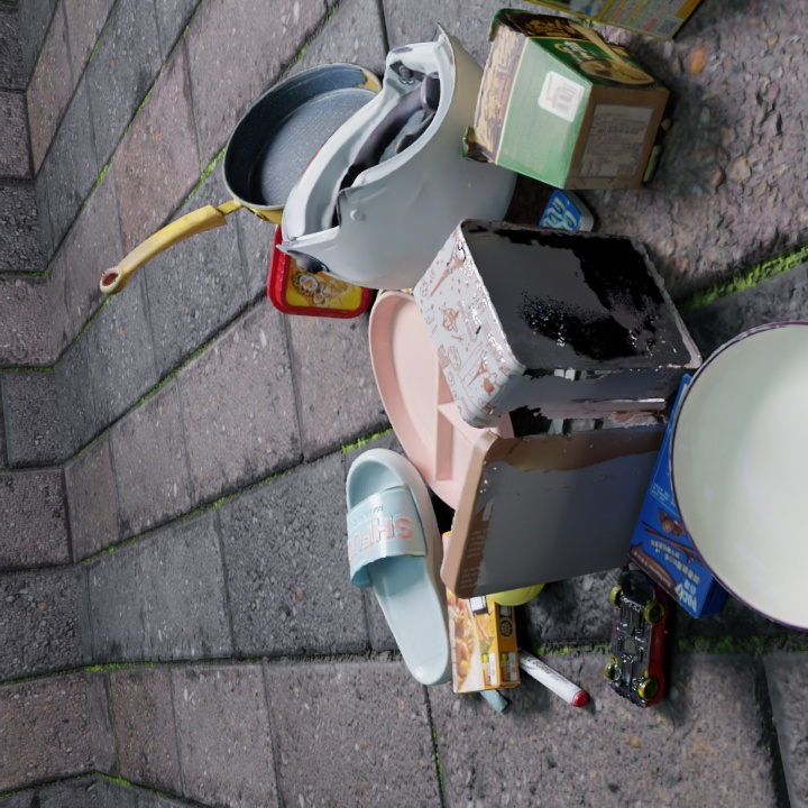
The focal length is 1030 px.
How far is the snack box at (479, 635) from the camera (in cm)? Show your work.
Opposite edges: (480, 595), (487, 690)
Real size: about 8.9 cm
Apparent size = sqrt((487 - 480)^2 + (690 - 595)^2) = 95 px
Depth = focal length * real size / apparent size = 1030 * 8.9 / 95 = 96.5 cm
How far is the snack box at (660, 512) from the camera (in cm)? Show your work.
Opposite edges: (683, 377), (720, 610)
Real size: about 16.9 cm
Apparent size = sqrt((720 - 683)^2 + (610 - 377)^2) = 236 px
Depth = focal length * real size / apparent size = 1030 * 16.9 / 236 = 73.8 cm
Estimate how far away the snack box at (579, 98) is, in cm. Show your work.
Opposite edges: (480, 83), (668, 128)
Real size: about 14.4 cm
Apparent size = sqrt((668 - 480)^2 + (128 - 83)^2) = 193 px
Depth = focal length * real size / apparent size = 1030 * 14.4 / 193 = 76.8 cm
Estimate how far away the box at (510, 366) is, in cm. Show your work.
Opposite edges: (551, 229), (551, 582)
Real size: about 25.5 cm
Apparent size = 582 - 229 = 353 px
Depth = focal length * real size / apparent size = 1030 * 25.5 / 353 = 74.4 cm
